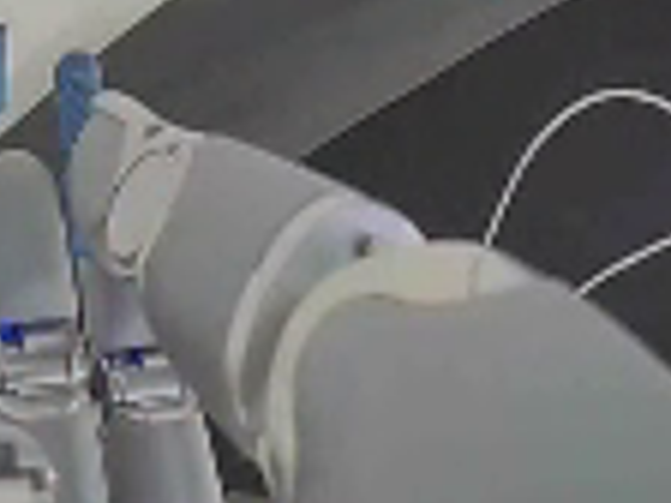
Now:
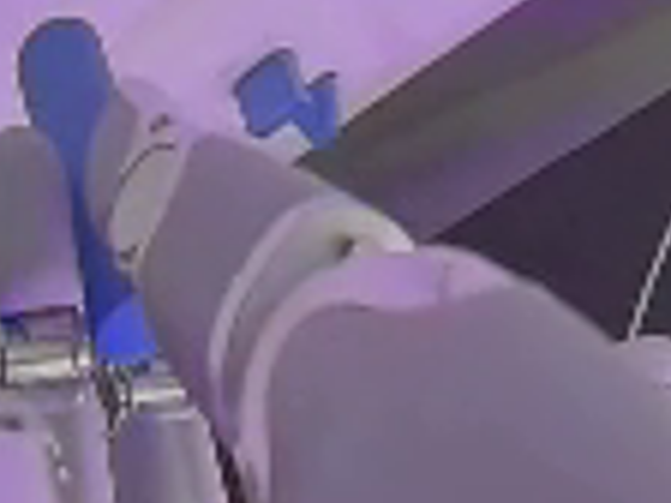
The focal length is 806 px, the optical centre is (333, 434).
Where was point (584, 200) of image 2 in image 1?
[400, 162]
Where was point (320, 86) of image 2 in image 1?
out of view
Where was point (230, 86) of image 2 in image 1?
out of view
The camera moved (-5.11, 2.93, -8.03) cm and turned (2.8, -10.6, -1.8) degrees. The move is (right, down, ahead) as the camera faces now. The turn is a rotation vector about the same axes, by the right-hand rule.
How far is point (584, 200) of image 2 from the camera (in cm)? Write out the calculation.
In image 1: (400, 162)
Lens distortion: too large to triangulate
Depth by eye ≈ 73.1 cm
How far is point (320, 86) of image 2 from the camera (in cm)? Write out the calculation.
In image 1: out of view, so can't triangulate
Depth by eye ≈ 29.5 cm
